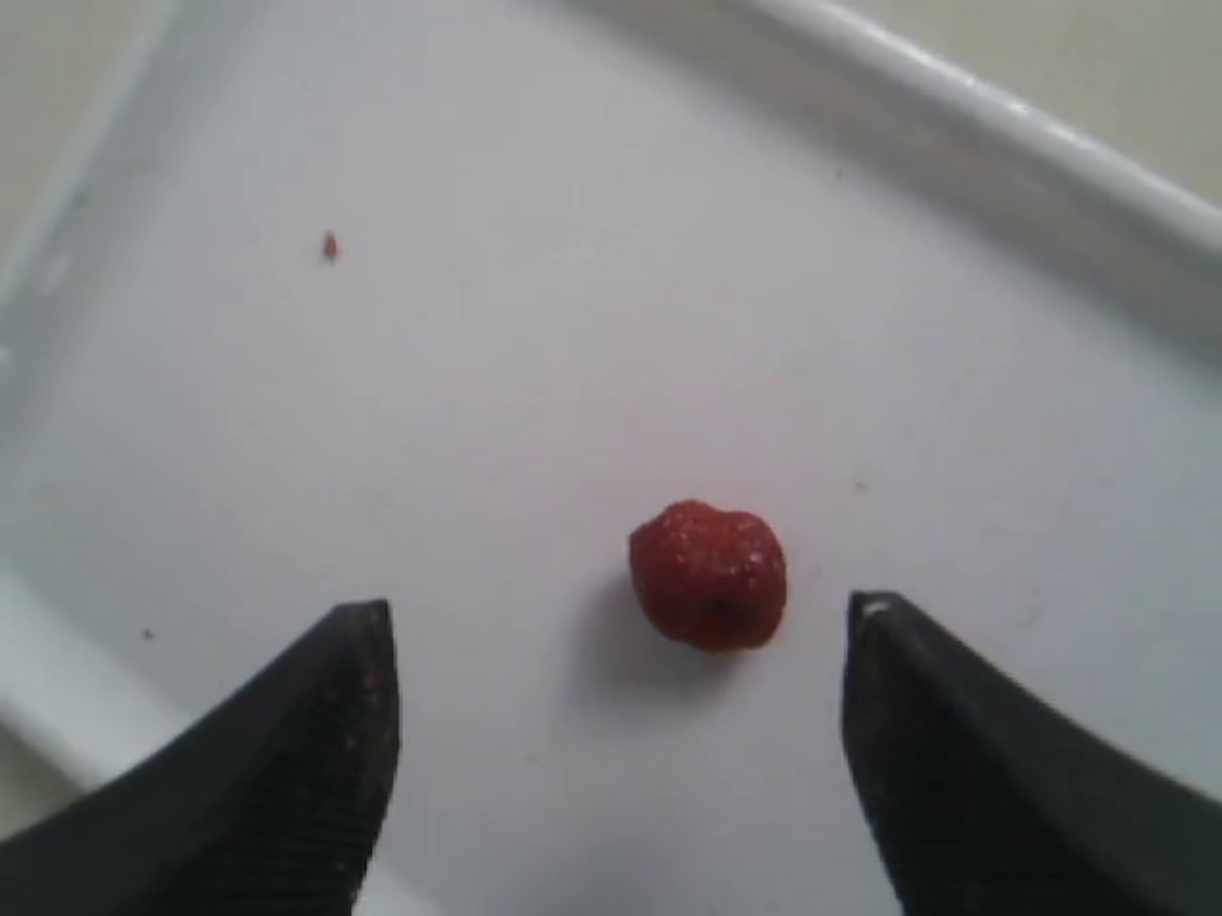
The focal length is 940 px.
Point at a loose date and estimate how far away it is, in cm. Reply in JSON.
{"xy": [709, 575], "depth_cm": 14.5}
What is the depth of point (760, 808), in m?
0.163
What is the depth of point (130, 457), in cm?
18.8
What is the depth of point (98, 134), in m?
0.187
